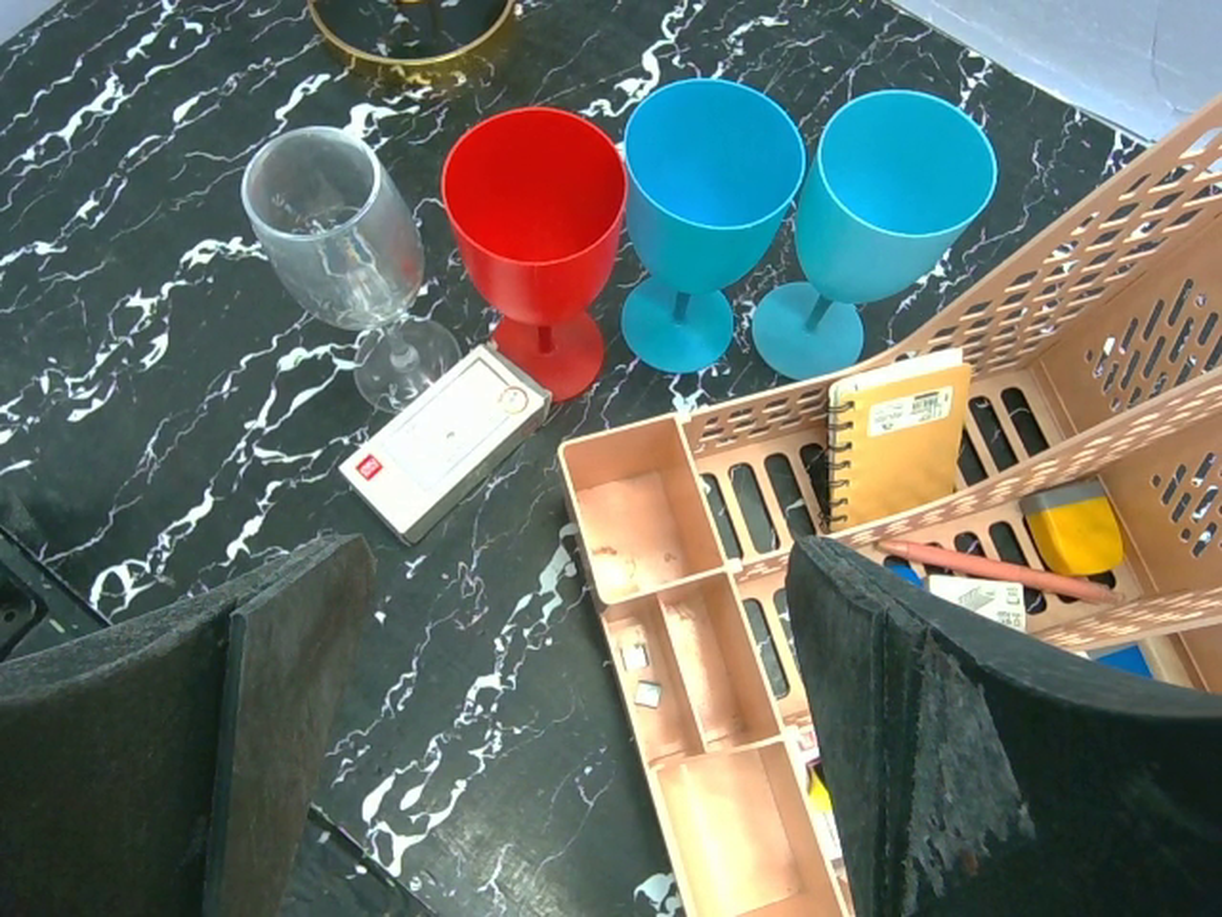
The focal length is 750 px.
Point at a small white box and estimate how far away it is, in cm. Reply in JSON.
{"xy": [426, 459], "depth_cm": 42.7}
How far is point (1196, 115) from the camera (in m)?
0.25
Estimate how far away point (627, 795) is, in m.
0.41
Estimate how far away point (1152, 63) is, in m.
0.55
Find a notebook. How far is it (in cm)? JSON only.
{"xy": [898, 415], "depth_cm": 40.5}
